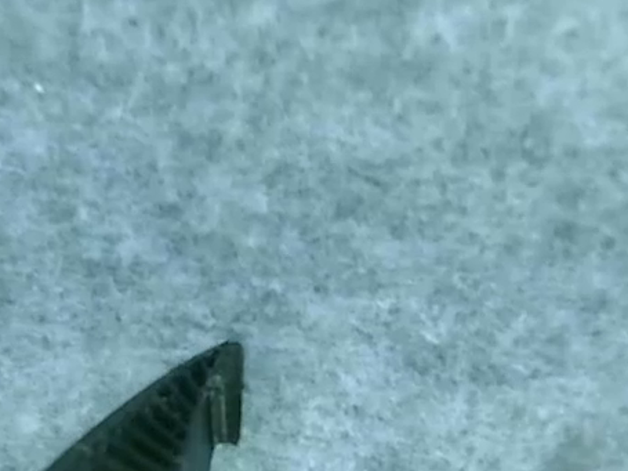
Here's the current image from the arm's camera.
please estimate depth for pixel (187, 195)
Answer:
10.3 centimetres
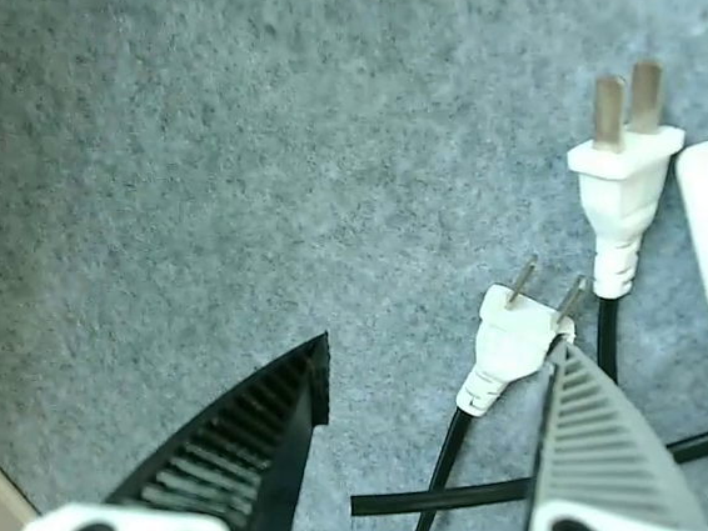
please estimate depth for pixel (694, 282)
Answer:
13.2 centimetres
